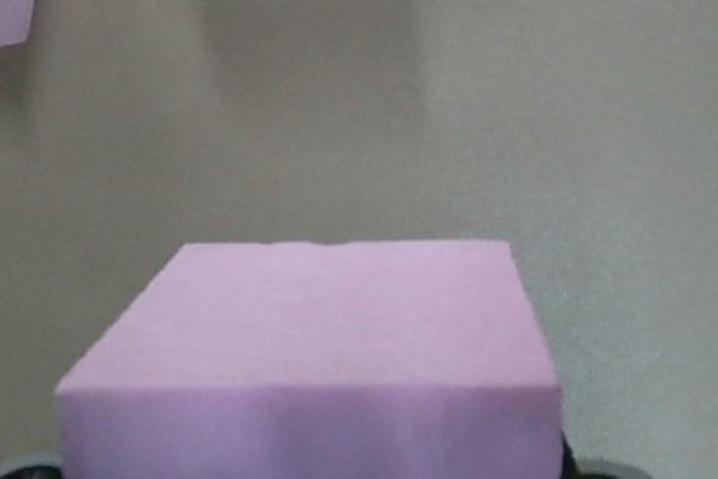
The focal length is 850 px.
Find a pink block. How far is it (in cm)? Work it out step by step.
Position in the image: (310, 433)
Endpoints: (62, 437), (561, 437)
Apparent span = 561 - 62 = 499 px
Real span ~ 6.5 cm
Depth = focal length * real span / apparent span = 850 * 6.5 / 499 = 11.1 cm
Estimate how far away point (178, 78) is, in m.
0.282
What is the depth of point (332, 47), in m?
0.276
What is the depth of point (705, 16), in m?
0.266
